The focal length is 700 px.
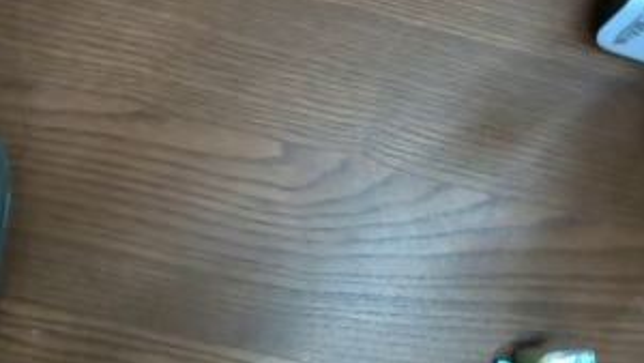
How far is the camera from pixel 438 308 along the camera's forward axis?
41.1cm

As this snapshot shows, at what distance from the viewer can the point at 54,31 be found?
1.328ft

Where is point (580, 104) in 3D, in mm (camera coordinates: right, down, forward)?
(159, -47, 437)

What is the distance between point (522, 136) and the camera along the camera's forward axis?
43.0cm

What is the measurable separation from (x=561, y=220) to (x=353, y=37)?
6.61 inches

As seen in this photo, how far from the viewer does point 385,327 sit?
40.6 cm

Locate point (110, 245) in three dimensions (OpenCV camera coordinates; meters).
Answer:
(-0.121, 0.037, 0.394)

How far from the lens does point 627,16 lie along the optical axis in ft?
1.314

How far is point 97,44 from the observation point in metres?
0.407

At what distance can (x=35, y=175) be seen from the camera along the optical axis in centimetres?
39.4

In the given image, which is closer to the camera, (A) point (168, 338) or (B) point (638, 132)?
(A) point (168, 338)

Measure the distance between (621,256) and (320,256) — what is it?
18.6cm

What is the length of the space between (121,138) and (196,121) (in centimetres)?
4.4

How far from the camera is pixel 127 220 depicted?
1.301ft

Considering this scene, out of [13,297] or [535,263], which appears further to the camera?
[535,263]

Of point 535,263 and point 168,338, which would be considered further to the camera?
point 535,263

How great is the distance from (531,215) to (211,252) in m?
0.193

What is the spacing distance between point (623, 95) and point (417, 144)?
13.6 centimetres

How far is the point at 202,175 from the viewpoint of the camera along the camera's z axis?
405 millimetres

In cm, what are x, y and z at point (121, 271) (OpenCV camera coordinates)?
(-11.4, 5.2, 39.3)

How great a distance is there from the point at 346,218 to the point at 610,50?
0.197 metres
